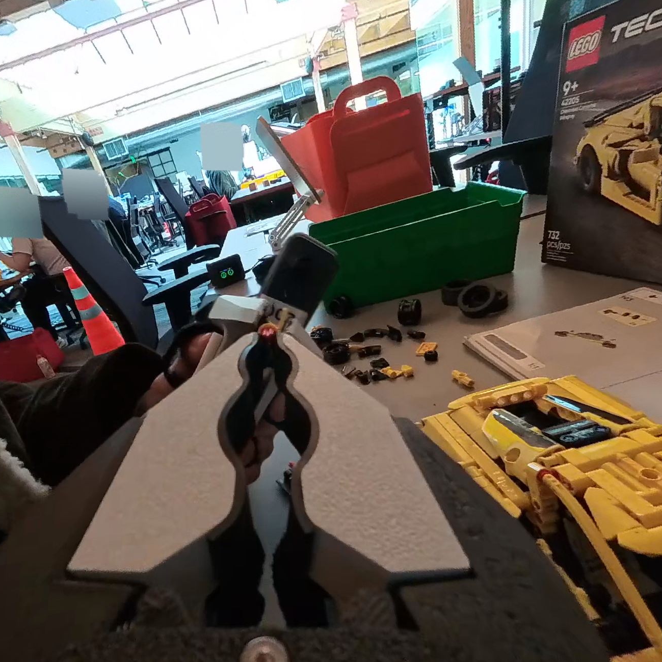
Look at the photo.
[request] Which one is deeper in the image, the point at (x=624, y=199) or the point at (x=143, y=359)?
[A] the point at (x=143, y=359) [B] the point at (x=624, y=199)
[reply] [B] the point at (x=624, y=199)
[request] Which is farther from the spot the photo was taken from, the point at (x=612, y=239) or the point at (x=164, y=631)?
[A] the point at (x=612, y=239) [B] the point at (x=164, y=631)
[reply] [A] the point at (x=612, y=239)
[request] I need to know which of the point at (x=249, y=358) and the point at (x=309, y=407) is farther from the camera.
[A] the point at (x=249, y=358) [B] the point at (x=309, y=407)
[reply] [A] the point at (x=249, y=358)
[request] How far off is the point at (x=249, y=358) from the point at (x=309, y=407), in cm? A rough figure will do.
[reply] 3 cm
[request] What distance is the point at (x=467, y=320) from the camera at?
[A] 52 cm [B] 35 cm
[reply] [A] 52 cm
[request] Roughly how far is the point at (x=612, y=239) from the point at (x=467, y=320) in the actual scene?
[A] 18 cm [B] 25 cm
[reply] [A] 18 cm
